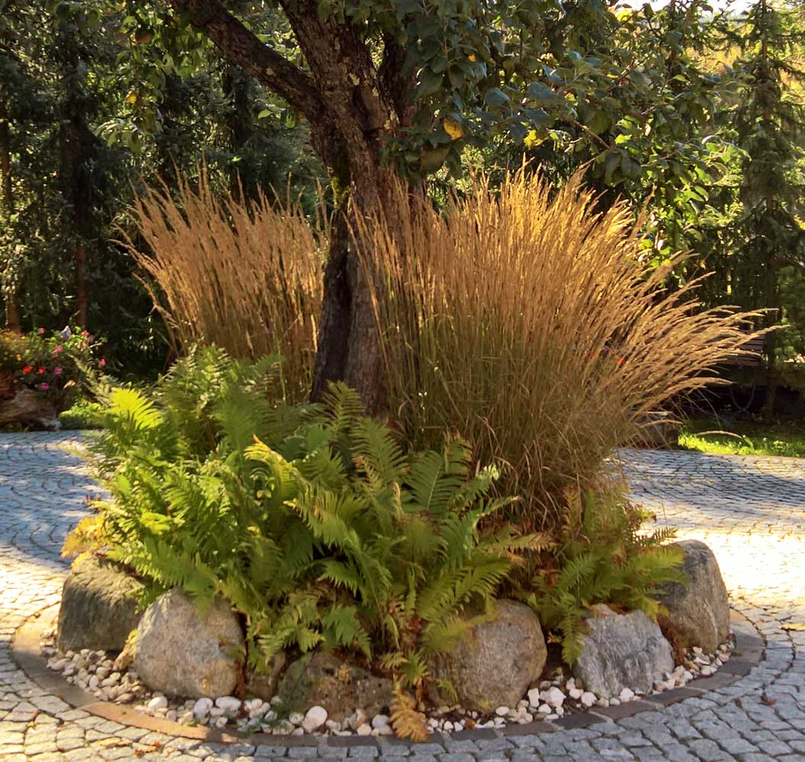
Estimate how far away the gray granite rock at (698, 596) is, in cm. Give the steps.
Endpoints: (694, 539), (694, 647)
Real size ≈ 37.4 cm
Size in the image = 647 - 539 = 108 px
Focal length ≈ 870 px
Depth = focal length * real size / size in the image = 870 * 37.4 / 108 = 301.3 cm
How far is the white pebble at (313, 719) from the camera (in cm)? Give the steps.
Endpoints: (315, 706), (315, 731)
Real size ≈ 7.0 cm
Size in the image = 731 - 706 = 25 px
Depth = focal length * real size / size in the image = 870 * 7.0 / 25 = 243.6 cm
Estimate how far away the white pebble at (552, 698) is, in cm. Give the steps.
Endpoints: (541, 691), (561, 706)
Real size ≈ 7.4 cm
Size in the image = sqrt((561 - 541)^2 + (706 - 691)^2) = 25 px
Depth = focal length * real size / size in the image = 870 * 7.4 / 25 = 257.5 cm
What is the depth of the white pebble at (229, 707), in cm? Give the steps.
Endpoints: (214, 704), (241, 704)
Real size ≈ 7.6 cm
Size in the image = 241 - 214 = 27 px
Depth = focal length * real size / size in the image = 870 * 7.6 / 27 = 244.9 cm
